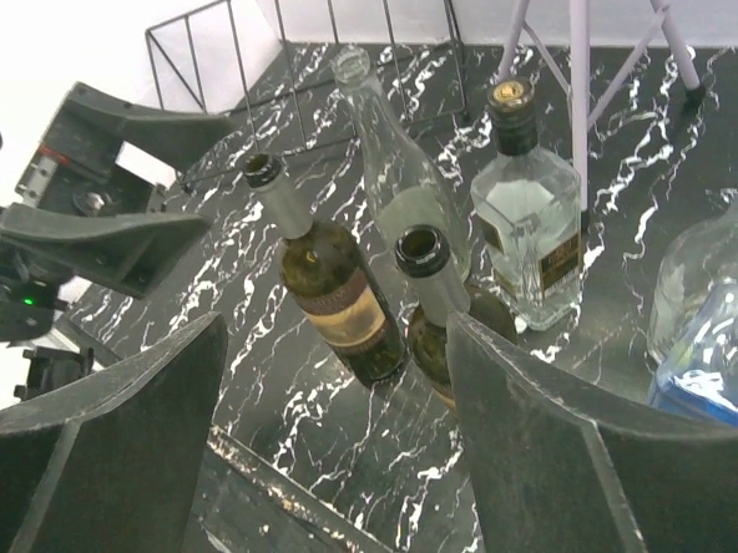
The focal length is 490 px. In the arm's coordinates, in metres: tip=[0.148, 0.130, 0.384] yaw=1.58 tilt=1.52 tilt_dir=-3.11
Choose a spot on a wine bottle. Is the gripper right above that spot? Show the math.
Wine bottle: pixel (423, 248)
Going straight down, the gripper lands at: (502, 520)
Offset right in the image ~ 0.014 m, after correcting for the viewing angle (in raw pixels, the point is left of the landing spot)
Offset up in the image ~ 0.088 m
Image right, in the arm's axes = (cos(yaw), sin(yaw)) = (cos(1.58), sin(1.58)) = (-0.009, 1.000)
Image up, in the arm's axes = (-sin(yaw), cos(yaw)) = (-1.000, -0.009)
Move = offset right * image right + offset up * image up = 0.014 * (-0.009, 1.000) + 0.088 * (-1.000, -0.009) = (-0.088, 0.013) m
Goal = tip + move = (0.148, 0.130) + (-0.088, 0.013) = (0.060, 0.143) m
Distance to move = sqrt((-0.088)**2 + 0.013**2) = 0.089 m
Lined up (within 0.02 m)? 0.089 >= 0.02, so no
